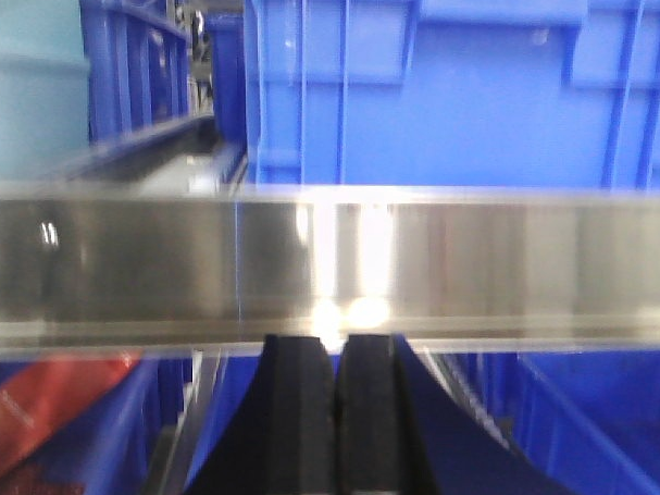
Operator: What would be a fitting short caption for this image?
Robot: Gripper facing shiny metal and blue bins
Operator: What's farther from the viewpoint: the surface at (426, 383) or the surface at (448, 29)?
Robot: surface at (448, 29)
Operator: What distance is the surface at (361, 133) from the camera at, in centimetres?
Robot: 35.6
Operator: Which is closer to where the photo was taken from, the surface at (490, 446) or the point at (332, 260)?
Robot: surface at (490, 446)
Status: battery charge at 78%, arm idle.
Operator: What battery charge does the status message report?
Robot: 78%
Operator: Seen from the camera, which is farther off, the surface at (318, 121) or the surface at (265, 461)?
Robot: surface at (318, 121)
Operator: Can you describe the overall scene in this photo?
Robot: A shiny metallic surface runs across the middle of the view, with large blue plastic containers behind it and more blue below. Dark gripper fingers reach in from the bottom centre, and something red sits at the lower left. The image is rather blurry.
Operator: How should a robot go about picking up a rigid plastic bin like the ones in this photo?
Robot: Grip it firmly by its rim or a sturdy edge and keep it level while lifting.
